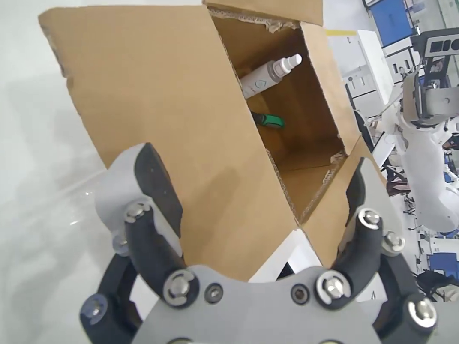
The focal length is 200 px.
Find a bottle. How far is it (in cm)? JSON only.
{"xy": [269, 75], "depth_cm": 34.4}
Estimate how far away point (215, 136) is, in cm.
17.3
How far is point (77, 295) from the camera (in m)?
0.194
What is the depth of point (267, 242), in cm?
19.0
